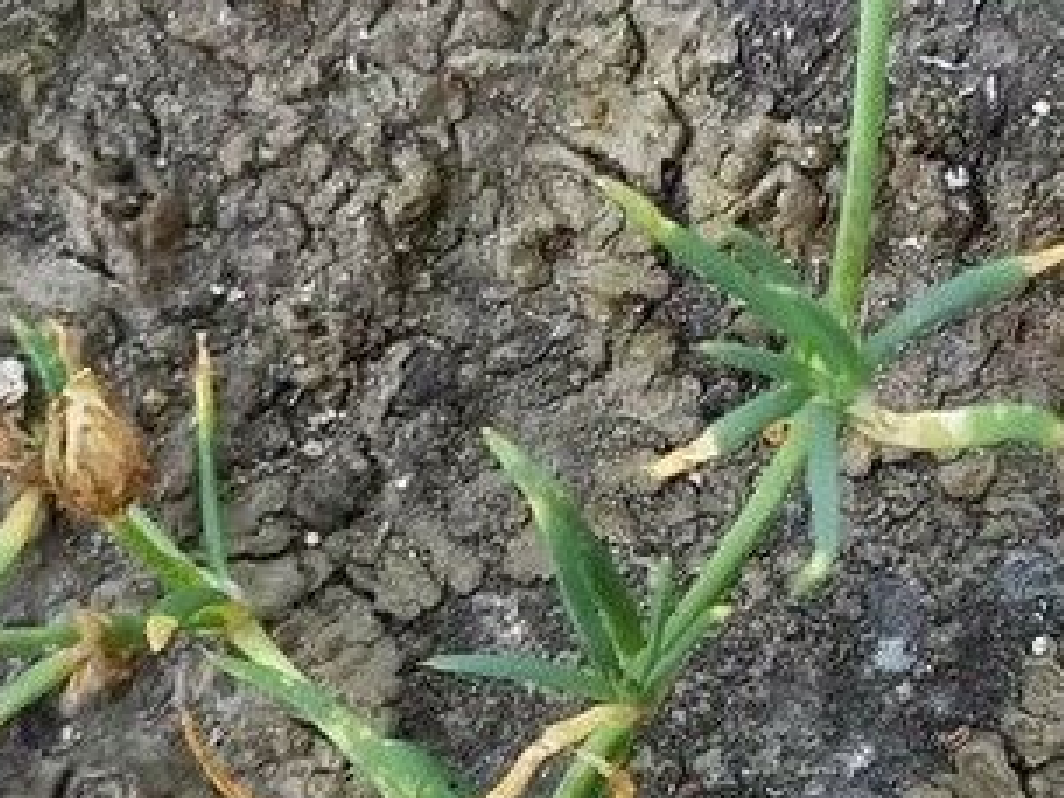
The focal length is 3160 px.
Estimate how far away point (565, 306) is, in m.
0.116
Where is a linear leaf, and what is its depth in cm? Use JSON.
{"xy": [750, 288], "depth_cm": 9.7}
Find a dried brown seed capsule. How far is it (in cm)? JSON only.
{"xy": [92, 453], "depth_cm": 9.5}
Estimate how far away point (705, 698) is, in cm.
11.2
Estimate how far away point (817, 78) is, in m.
0.113
